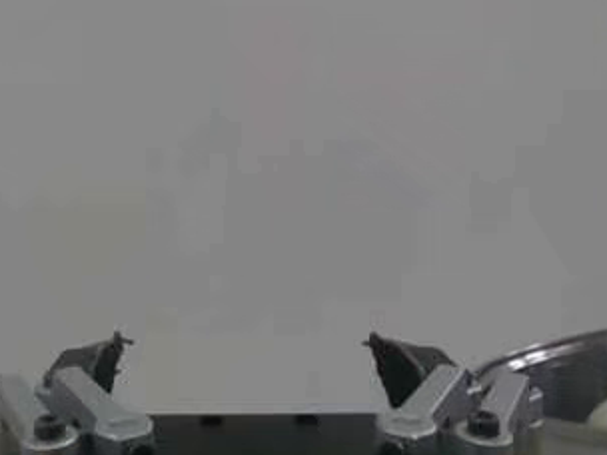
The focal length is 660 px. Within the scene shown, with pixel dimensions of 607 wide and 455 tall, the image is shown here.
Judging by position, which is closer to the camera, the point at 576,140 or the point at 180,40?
the point at 180,40

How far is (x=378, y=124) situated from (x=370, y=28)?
0.10m

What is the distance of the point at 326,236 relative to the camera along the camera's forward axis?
0.69m

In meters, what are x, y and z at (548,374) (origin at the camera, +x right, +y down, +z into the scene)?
(0.172, 0.104, 0.502)

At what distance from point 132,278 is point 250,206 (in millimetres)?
141

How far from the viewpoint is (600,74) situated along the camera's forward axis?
733mm

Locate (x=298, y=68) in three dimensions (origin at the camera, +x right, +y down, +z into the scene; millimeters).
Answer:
(-7, -163, 674)

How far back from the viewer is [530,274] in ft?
2.37

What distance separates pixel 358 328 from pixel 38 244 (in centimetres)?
33.8

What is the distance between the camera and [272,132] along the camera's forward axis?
67.2 cm

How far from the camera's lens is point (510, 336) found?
71.6cm

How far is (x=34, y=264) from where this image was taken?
0.64 m

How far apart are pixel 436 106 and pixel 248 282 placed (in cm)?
26.6

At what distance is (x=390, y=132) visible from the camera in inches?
27.29

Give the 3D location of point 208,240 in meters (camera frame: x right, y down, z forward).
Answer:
(-0.099, 0.013, 0.667)

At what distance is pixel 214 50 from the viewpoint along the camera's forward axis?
658 millimetres

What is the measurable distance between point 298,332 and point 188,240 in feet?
0.48

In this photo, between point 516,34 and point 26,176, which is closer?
point 26,176

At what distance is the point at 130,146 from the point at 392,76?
0.28 metres

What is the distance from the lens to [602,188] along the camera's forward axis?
0.73 meters
